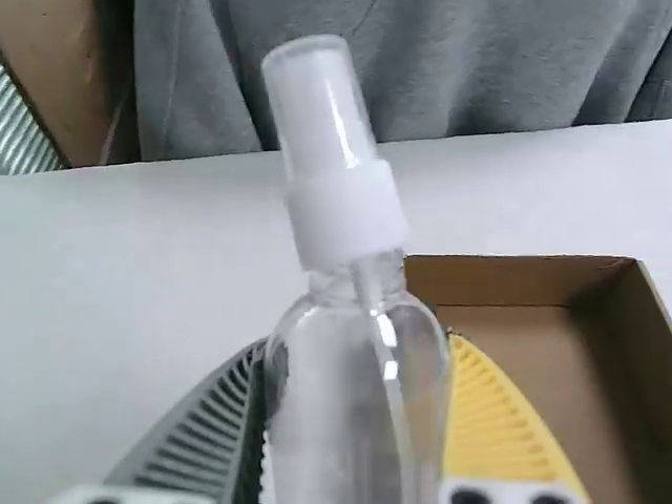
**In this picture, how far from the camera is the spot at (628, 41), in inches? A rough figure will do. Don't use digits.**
sixteen inches

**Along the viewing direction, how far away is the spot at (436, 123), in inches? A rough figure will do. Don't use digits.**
seventeen inches

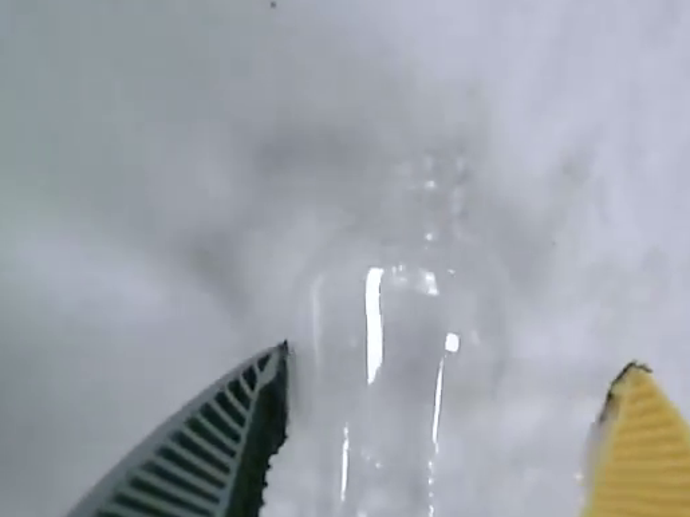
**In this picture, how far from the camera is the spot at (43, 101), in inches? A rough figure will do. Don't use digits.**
five inches

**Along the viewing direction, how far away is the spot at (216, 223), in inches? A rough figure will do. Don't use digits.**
five inches

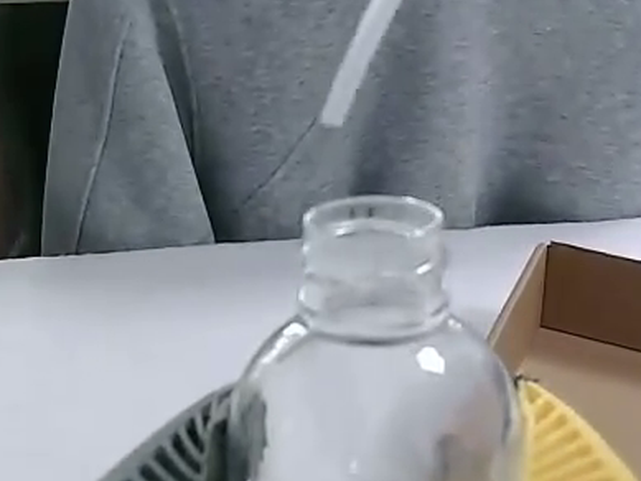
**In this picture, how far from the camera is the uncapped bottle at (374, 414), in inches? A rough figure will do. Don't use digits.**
four inches

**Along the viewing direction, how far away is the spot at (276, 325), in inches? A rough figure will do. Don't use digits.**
sixteen inches

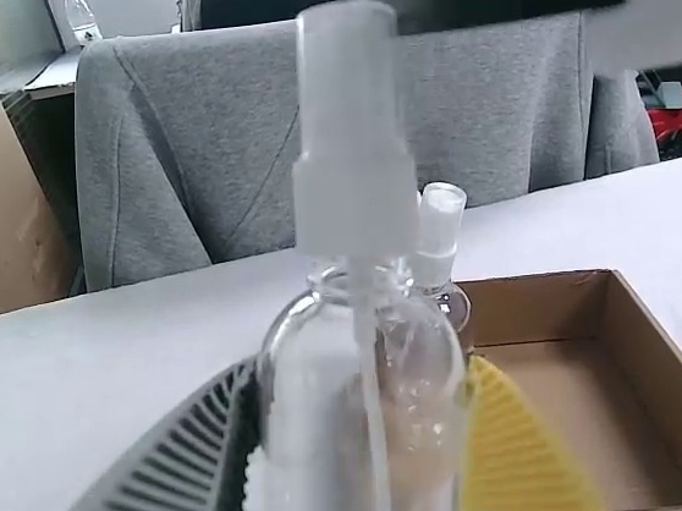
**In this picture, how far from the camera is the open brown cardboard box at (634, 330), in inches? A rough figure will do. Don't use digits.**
thirteen inches

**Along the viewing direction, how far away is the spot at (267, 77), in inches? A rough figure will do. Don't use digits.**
nineteen inches

